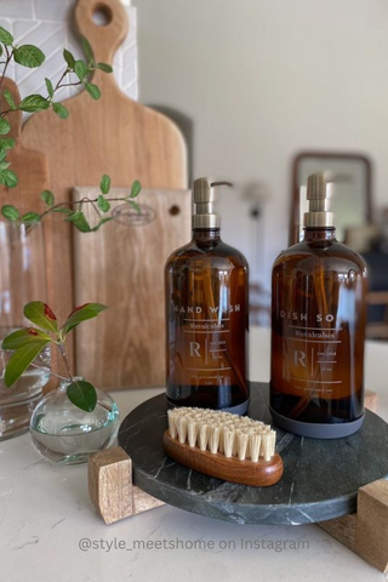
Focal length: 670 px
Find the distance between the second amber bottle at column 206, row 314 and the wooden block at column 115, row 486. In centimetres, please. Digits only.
20.4
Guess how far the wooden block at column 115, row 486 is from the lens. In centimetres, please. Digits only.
60.3
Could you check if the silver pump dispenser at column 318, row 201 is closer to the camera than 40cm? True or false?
False
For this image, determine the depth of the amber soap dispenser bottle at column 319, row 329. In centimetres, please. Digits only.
65.7
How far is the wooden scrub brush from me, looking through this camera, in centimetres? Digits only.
59.9
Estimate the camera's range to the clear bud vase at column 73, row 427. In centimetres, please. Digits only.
69.3
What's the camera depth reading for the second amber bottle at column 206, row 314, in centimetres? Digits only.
71.0
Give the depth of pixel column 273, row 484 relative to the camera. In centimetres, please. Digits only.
58.8
